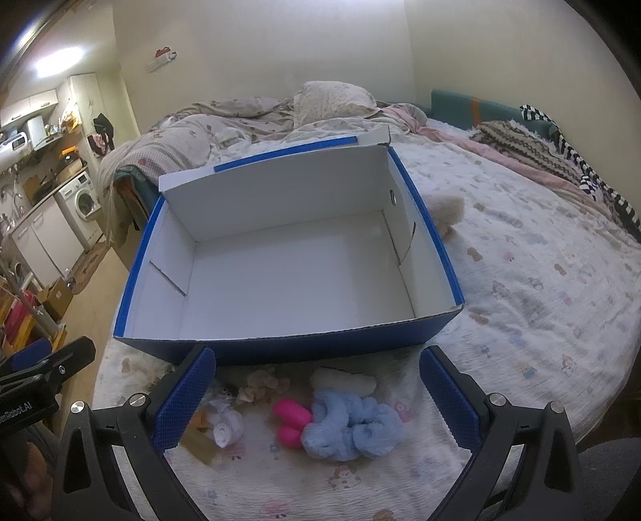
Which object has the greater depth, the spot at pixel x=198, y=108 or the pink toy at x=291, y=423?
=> the spot at pixel x=198, y=108
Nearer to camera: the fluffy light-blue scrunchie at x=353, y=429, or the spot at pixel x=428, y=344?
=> the fluffy light-blue scrunchie at x=353, y=429
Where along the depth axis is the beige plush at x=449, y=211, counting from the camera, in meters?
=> 0.328 meters
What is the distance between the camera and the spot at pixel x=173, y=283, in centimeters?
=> 31.7 centimeters
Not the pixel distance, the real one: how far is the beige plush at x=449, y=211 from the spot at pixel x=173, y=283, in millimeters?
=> 426 millimeters
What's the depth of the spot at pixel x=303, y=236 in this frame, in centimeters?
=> 37.2 centimeters
